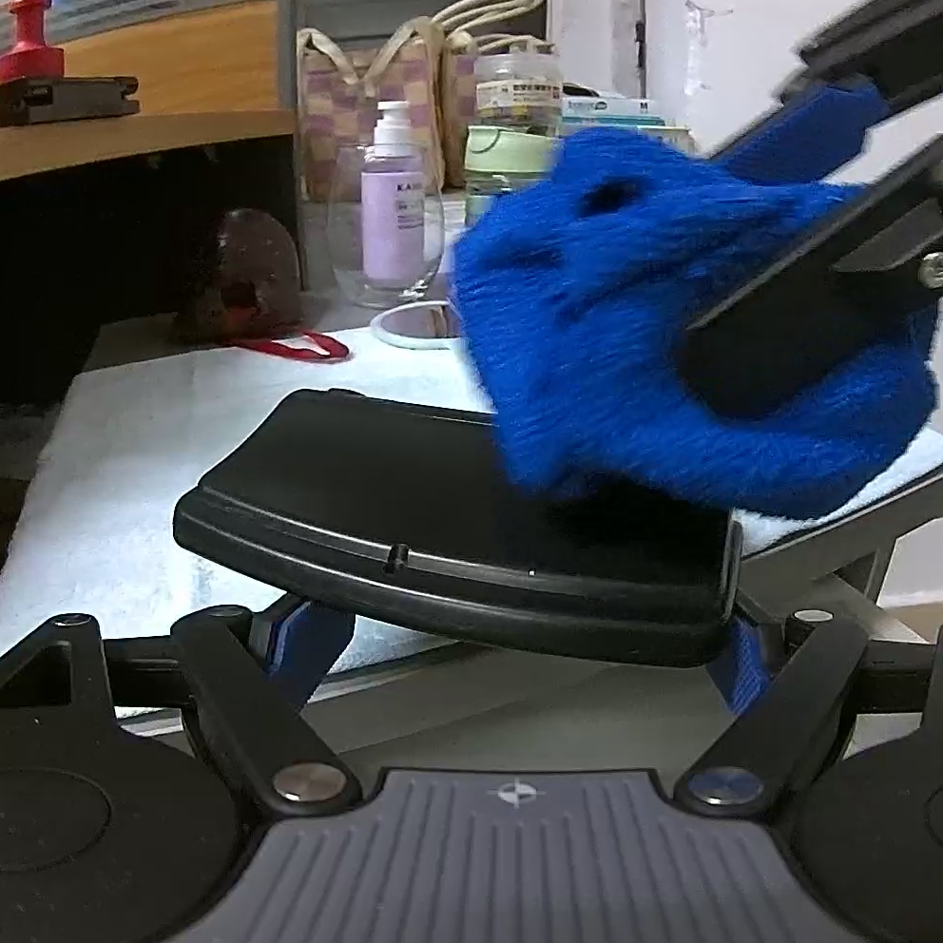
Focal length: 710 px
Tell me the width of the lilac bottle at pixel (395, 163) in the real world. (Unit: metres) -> 0.048 metres
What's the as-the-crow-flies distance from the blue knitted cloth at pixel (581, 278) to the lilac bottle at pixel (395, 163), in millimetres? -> 410 millimetres
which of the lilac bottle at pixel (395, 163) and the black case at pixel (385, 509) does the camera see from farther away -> the lilac bottle
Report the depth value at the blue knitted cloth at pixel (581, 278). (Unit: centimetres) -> 11.7 centimetres
